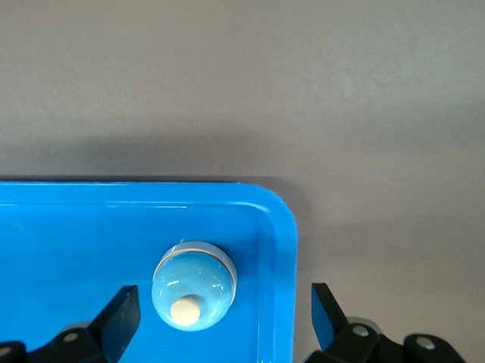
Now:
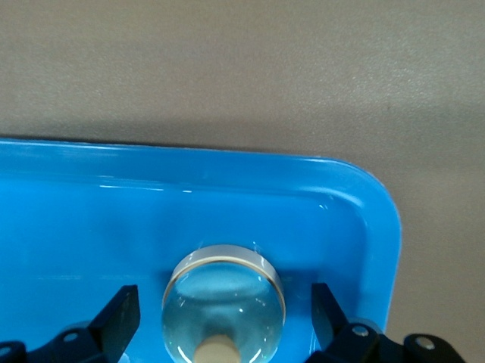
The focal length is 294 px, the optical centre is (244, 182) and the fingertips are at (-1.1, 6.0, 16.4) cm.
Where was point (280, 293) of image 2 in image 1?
[231, 272]
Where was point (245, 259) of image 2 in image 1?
[206, 250]
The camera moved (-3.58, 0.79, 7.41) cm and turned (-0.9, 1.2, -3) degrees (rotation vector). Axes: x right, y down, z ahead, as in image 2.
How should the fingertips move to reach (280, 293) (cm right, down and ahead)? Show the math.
Same point in image 1: (231, 272)
Lens distortion: small
Without the rotation = (231, 272) rotated by (0.9, -1.2, 3) degrees = (220, 266)
Disparity in x = 220 − 280 = -60 px
Pixels from centre = 220 − 244 = -24 px
Depth = (focal length × move right − pixels from centre × move ahead) / disparity = (294 × (-3.58) − (-24) × 7.41) / (-60) = (-1052.52 − (-177.84)) / (-60) = -874.68 / (-60) = 14.6 cm
Right of the camera = (x − centre x) × depth / focal length = (280 − 244) × 14.6 / 294 = 1.8 cm
Down from the camera = (y − centre y) × depth / focal length = (293 − 182) × 14.6 / 294 = 5.5 cm
From the fingertips = (right, down, depth) − fingertips = (1.8, 5.5, 14.6) − (-1.1, 6.0, 16.4) = (2.9, -0.5, -1.8) cm
Would the fingertips close on that exact spot? maybe
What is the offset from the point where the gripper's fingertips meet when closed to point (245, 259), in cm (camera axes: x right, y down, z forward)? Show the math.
Same point in image 1: (206, 250)
Lens distortion: small
Without the rotation = (206, 250) rotated by (0.9, -1.2, 3) degrees = (196, 243)
Disparity in x = 196 − 245 = -49 px
Pixels from centre = 196 − 244 = -48 px
Depth = (focal length × move right − pixels from centre × move ahead) / disparity = (294 × (-3.58) − (-48) × 7.41) / (-49) = (-1052.52 − (-355.68)) / (-49) = -696.84 / (-49) = 14.2 cm
Right of the camera = (x − centre x) × depth / focal length = (245 − 244) × 14.2 / 294 = 0.0 cm
Down from the camera = (y − centre y) × depth / focal length = (259 − 182) × 14.2 / 294 = 3.7 cm
From the fingertips = (right, down, depth) − fingertips = (0.0, 3.7, 14.2) − (-1.1, 6.0, 16.4) = (1.1, -2.3, -2.2) cm
Would the fingertips close on that exact spot? no
